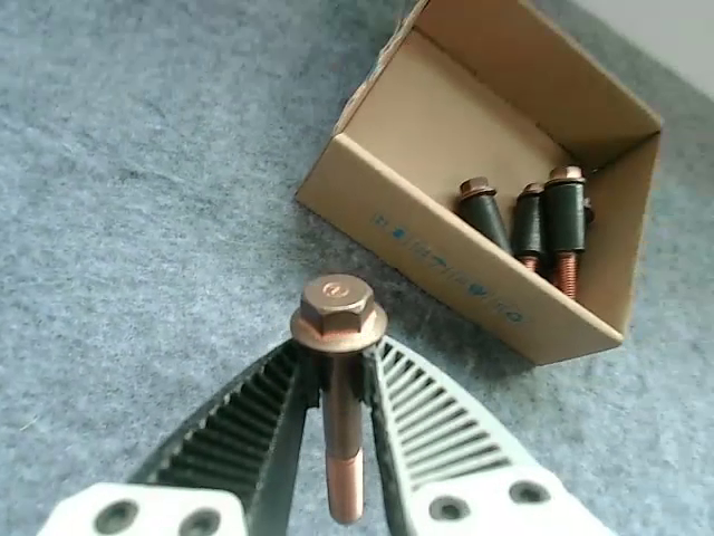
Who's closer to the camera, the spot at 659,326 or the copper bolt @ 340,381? The copper bolt @ 340,381.
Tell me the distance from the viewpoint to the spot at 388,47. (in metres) 0.216 m.
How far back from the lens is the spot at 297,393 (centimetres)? 10.8 cm.
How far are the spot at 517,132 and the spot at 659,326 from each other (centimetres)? 14.4 cm.
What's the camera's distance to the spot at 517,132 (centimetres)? 30.7 cm.
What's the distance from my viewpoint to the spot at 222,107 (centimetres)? 23.4 cm.
